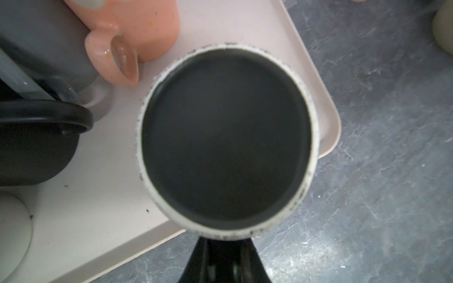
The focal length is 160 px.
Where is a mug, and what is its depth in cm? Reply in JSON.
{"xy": [224, 113], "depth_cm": 6.9}
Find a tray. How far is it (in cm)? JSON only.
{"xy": [99, 222], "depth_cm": 15.5}
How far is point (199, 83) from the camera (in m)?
0.07
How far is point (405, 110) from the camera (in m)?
0.20
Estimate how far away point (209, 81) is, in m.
0.07
